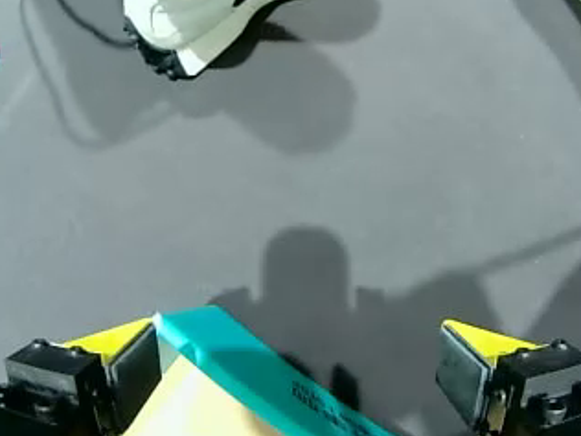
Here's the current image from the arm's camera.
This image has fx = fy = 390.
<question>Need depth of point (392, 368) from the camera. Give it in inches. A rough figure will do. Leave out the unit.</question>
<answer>12</answer>
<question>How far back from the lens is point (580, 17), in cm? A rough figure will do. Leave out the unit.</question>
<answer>38</answer>
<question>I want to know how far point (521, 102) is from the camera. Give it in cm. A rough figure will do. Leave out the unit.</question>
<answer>35</answer>
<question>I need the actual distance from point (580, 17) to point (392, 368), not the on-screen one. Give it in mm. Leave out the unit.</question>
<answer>524</answer>
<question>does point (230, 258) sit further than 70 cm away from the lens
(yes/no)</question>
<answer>no</answer>
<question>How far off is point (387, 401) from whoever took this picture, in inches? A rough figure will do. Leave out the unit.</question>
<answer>12</answer>
